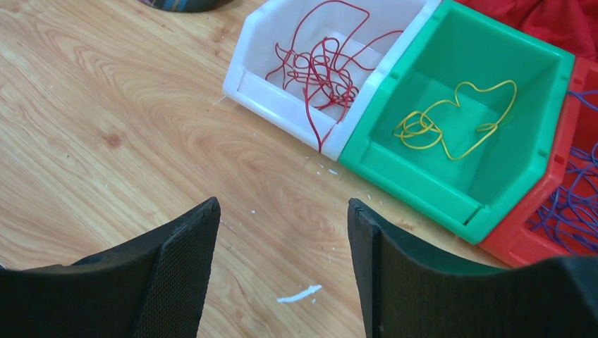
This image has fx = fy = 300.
In this image, the white bin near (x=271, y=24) sits on the gripper's left.
Moving straight along its axis, the tool tip reaches the level of the white bin after 18.0 cm.
